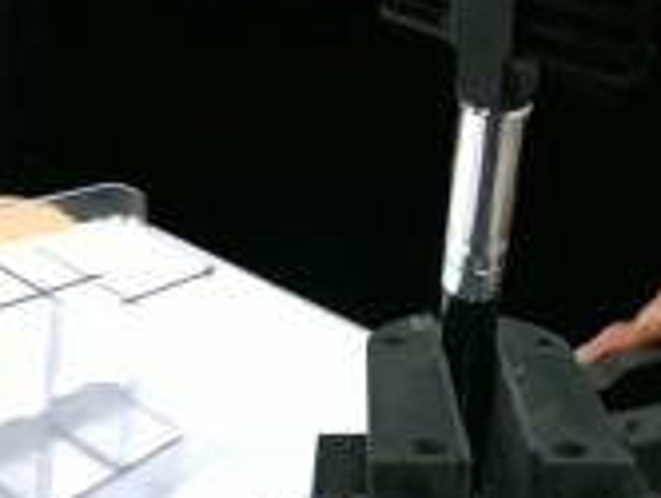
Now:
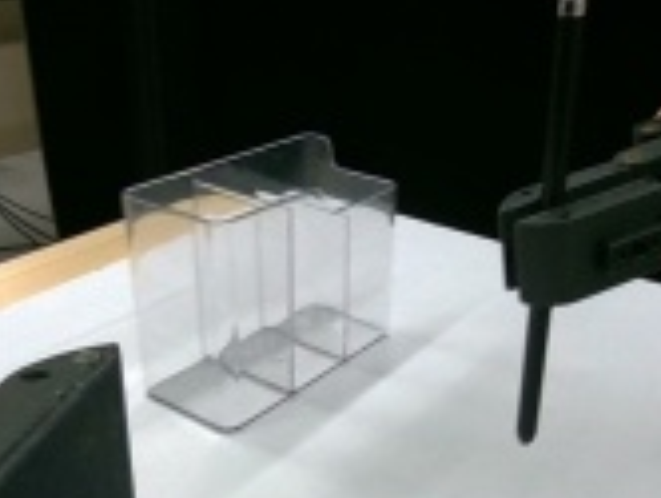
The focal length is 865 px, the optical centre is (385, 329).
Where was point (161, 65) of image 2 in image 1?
[8, 20]
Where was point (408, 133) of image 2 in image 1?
[271, 148]
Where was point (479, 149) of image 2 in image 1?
[344, 180]
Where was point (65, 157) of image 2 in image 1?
out of view
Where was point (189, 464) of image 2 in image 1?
out of view
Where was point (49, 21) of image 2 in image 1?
out of view
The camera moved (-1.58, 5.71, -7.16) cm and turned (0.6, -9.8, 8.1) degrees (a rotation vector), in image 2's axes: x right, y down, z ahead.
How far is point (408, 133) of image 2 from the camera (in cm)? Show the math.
In image 1: (271, 148)
Lens distortion: small
With the camera's turn undone = (271, 148) rotated by (-0.6, 9.8, -8.1) degrees = (396, 166)
Shift in y = 166 - 133 = 33 px
Pixels from centre = 166 - 329 = -163 px
Depth = (focal length * move down - pixels from centre * move ahead) / shift = (865 * 5.71 - (-163) * (-7.16)) / 33 = (4939.15 - 1167.08) / 33 = 3772.07 / 33 = 114.3 cm
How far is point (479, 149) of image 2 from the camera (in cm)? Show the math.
In image 1: (344, 180)
Lens distortion: small
With the camera's turn undone = (344, 180) rotated by (-0.6, 9.8, -8.1) degrees = (472, 185)
Shift in y = 185 - 149 = 36 px
Pixels from centre = 185 - 329 = -144 px
Depth = (focal length * move down - pixels from centre * move ahead) / shift = (865 * 5.71 - (-144) * (-7.16)) / 36 = (4939.15 - 1031.04) / 36 = 3908.11 / 36 = 108.6 cm
